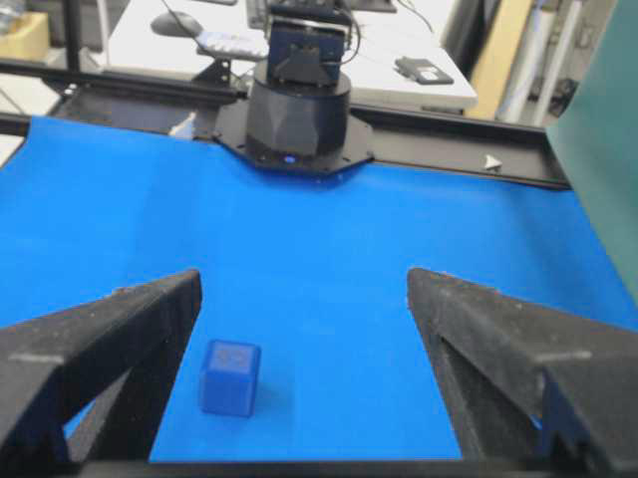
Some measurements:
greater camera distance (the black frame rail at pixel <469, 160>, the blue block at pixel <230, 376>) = black frame rail
